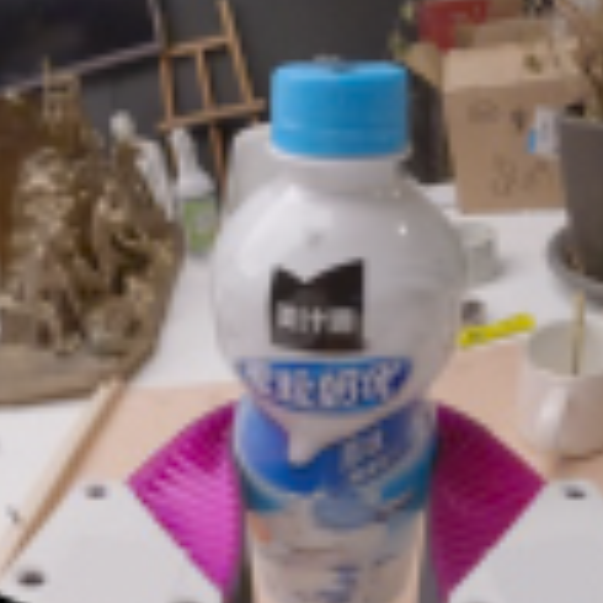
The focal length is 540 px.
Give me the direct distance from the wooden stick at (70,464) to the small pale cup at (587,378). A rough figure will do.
Estimated: 440 millimetres.
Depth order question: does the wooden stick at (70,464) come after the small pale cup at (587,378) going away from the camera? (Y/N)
Y
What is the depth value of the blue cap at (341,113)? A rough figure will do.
The blue cap at (341,113) sits about 86 millimetres away.
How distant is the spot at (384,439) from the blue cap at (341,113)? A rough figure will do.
Straight line: 65 millimetres.
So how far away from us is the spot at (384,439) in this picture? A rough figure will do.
The depth is 109 millimetres.
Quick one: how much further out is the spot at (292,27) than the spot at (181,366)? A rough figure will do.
That's about 1674 millimetres.
